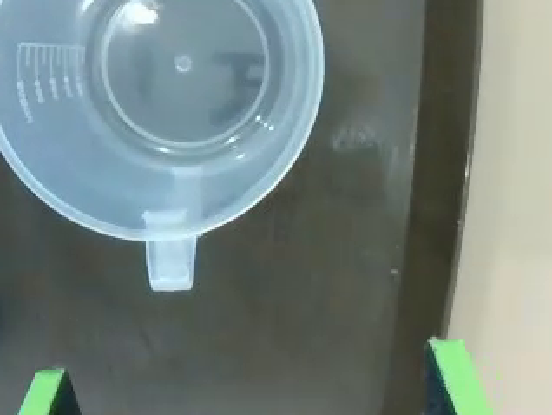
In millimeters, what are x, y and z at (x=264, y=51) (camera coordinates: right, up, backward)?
(-4, 68, -271)

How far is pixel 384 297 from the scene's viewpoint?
302 mm

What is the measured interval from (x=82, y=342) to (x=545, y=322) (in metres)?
0.244

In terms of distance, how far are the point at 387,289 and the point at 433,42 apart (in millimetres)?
117

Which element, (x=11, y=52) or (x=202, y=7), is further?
(x=202, y=7)

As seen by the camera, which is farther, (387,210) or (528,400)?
(528,400)

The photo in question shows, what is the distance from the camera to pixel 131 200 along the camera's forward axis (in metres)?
0.196

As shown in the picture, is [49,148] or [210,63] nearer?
[49,148]

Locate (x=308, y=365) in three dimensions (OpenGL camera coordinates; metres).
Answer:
(0.017, -0.079, -0.309)

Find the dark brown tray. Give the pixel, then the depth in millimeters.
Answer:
[381, 289], 301 millimeters

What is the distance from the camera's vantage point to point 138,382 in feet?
1.010

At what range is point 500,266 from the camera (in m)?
0.308

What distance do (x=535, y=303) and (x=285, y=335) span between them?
13.4 cm

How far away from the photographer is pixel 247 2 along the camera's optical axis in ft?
0.870

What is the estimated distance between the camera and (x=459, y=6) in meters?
0.253

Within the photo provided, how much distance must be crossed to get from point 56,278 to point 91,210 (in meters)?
0.133

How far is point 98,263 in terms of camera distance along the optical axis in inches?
11.49

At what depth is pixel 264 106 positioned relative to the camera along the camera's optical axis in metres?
0.276
